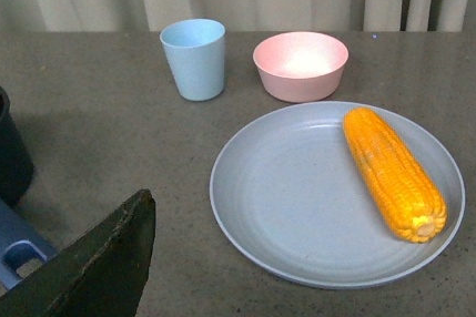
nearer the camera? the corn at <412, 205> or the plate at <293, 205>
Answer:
The corn.
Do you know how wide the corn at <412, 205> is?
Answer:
1.8 in.
